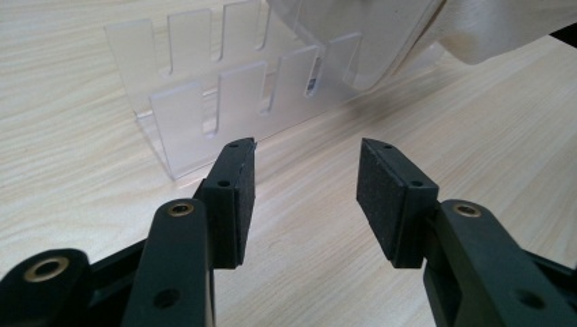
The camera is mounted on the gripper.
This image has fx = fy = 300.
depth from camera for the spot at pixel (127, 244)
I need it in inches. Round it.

6

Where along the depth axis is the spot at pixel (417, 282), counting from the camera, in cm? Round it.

17

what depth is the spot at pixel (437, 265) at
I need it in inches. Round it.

3

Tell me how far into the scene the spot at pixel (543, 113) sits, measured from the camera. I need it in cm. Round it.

29

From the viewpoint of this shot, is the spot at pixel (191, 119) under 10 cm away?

No.

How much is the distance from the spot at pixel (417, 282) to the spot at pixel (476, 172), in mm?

114

